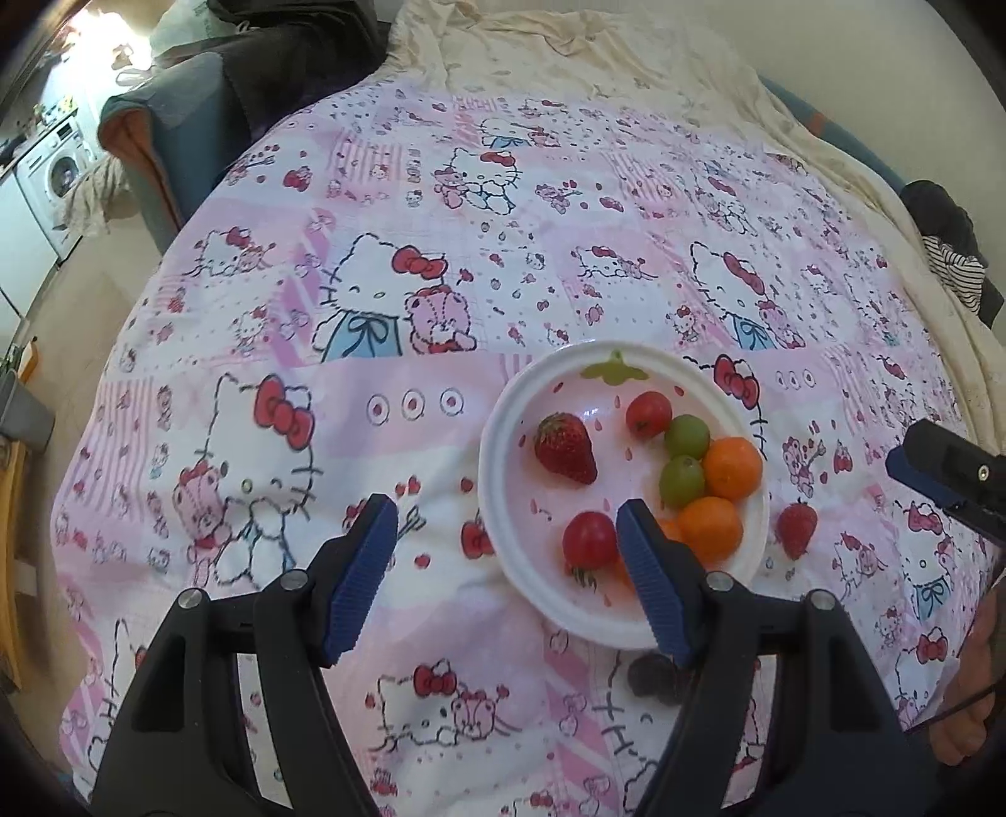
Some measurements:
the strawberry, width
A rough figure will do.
3 centimetres
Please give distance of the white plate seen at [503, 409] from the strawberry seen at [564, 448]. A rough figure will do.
4 centimetres
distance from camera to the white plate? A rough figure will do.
22 centimetres
